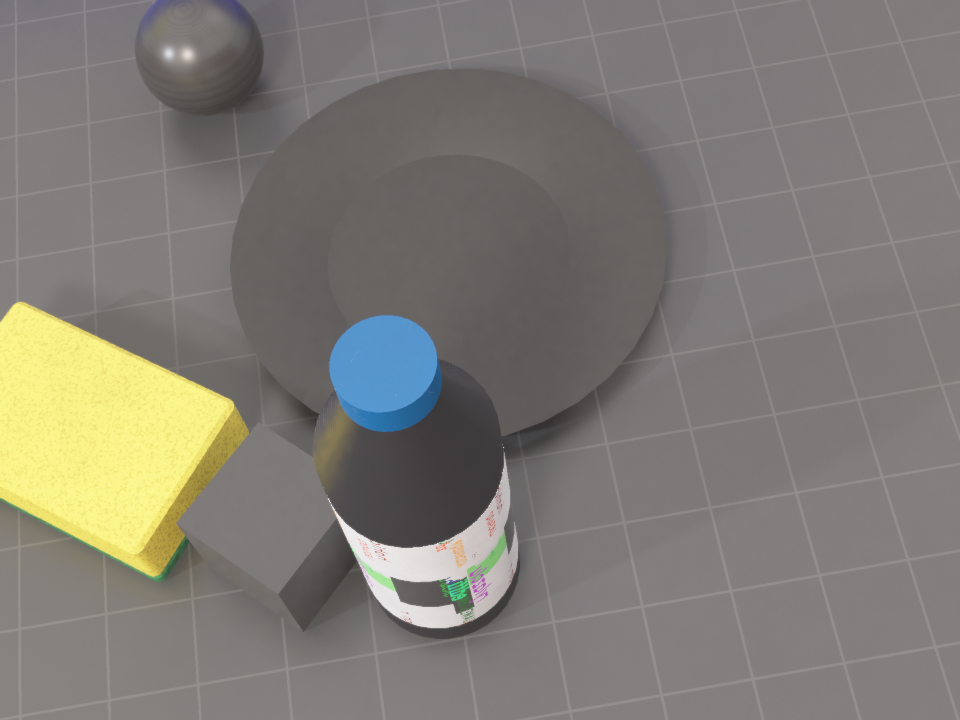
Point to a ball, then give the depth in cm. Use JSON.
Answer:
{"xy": [199, 54], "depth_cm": 60.2}

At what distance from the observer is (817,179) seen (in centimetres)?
60.8

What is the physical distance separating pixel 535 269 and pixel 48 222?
22.0 centimetres

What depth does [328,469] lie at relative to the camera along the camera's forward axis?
0.424m

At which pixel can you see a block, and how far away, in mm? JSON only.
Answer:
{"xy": [271, 528], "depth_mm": 503}

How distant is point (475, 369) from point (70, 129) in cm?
23.2

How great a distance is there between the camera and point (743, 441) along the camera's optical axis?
556 millimetres

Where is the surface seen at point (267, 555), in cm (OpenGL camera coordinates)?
(-7.5, -6.9, -49.8)

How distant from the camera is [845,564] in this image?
530 mm

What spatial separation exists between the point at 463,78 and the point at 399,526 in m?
0.274

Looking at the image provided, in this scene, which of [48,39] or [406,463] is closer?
[406,463]

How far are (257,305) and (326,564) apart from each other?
0.124m

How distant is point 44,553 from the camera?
1.825 ft

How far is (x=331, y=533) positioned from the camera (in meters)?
0.506

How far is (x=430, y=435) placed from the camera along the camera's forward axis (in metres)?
0.403

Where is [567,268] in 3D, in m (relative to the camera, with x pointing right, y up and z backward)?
(0.037, 0.039, -0.592)

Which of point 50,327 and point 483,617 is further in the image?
point 50,327

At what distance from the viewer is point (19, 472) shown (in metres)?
0.533

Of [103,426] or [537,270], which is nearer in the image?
[103,426]
